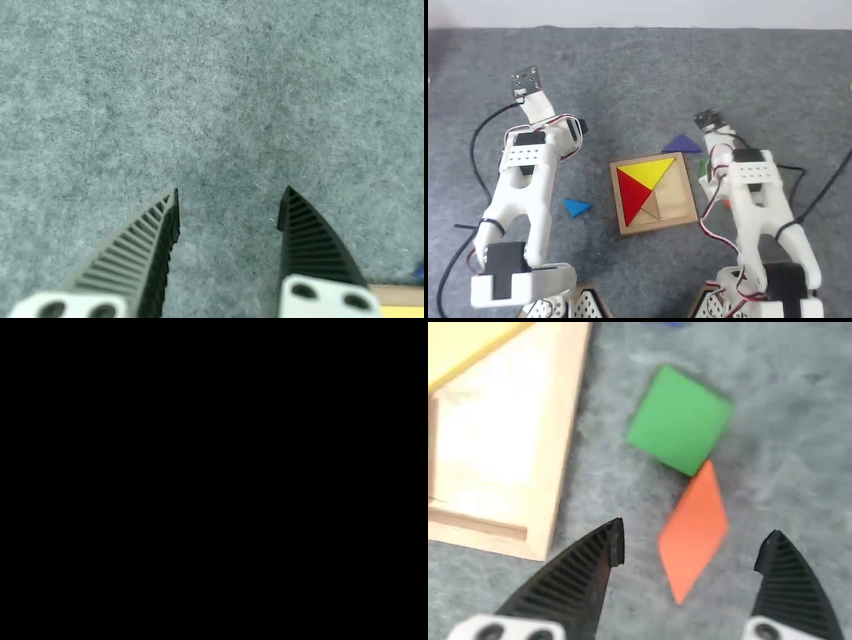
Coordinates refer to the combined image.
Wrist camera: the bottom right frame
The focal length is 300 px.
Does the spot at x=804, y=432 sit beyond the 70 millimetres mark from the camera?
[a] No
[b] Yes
[b] Yes
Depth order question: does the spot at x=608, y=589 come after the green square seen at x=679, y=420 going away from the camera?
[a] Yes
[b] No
[a] Yes
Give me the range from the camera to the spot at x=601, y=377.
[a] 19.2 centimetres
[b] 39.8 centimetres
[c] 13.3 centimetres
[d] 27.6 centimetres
[c] 13.3 centimetres
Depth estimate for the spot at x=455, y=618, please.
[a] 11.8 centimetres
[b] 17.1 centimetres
[b] 17.1 centimetres
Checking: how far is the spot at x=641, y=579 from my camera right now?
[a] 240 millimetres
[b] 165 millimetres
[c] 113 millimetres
[b] 165 millimetres
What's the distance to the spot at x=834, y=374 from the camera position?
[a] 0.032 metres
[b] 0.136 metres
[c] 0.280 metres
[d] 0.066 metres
[b] 0.136 metres
